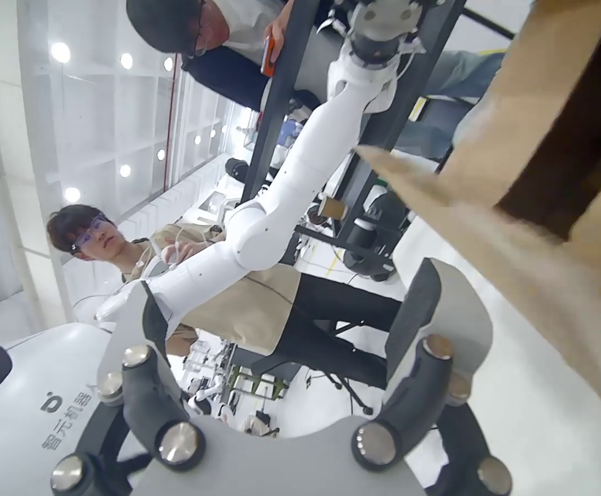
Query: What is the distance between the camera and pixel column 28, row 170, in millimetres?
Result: 2821 mm.
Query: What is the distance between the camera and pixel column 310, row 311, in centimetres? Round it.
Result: 98 cm.
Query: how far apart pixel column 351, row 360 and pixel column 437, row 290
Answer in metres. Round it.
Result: 0.97 m.
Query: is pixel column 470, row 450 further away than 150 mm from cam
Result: No.
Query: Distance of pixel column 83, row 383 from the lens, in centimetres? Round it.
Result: 29 cm.
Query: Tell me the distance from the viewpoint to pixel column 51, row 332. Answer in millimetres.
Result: 358 mm.
